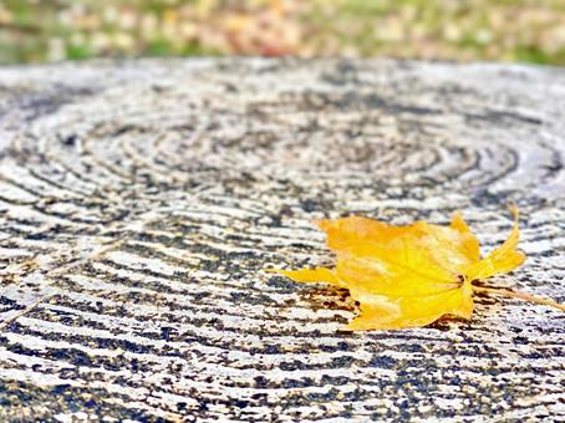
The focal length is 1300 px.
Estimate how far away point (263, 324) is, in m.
0.46
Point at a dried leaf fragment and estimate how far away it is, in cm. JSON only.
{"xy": [411, 270], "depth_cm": 47.8}
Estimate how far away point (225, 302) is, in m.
0.47
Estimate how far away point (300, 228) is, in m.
0.55
